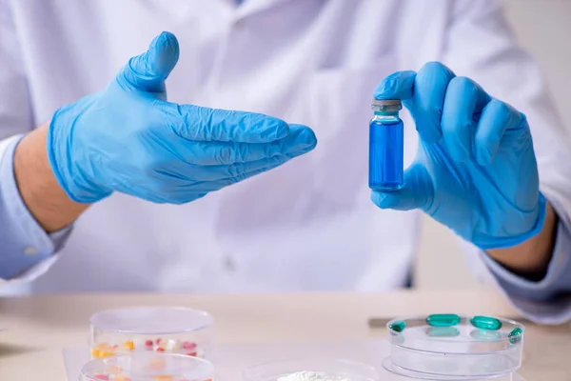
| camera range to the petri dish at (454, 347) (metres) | 0.767 |
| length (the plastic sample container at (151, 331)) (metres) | 0.084 |
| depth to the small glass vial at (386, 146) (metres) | 0.747 |
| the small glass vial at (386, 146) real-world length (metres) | 0.061 |
